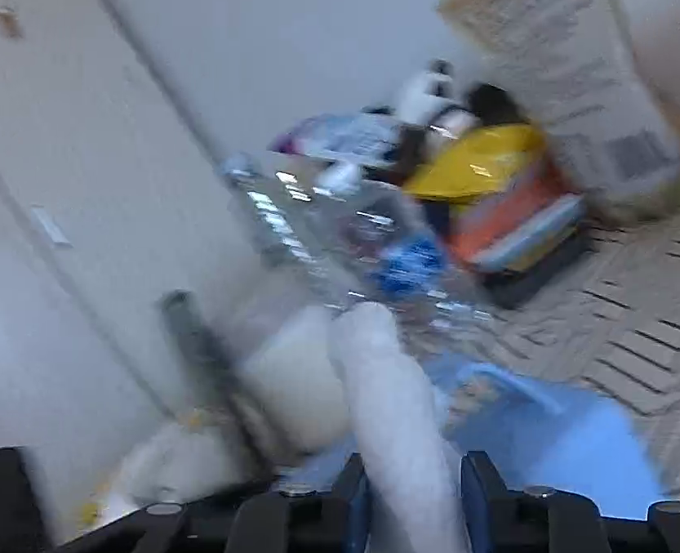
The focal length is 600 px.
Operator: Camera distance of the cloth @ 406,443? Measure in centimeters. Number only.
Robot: 11.9
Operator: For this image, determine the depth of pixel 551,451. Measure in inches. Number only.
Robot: 6.1
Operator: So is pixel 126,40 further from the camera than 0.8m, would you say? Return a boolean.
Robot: True
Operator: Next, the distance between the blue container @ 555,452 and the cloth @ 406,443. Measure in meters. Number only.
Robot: 0.059
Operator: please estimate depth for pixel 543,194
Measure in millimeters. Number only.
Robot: 454
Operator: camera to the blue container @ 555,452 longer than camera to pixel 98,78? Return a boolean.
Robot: False
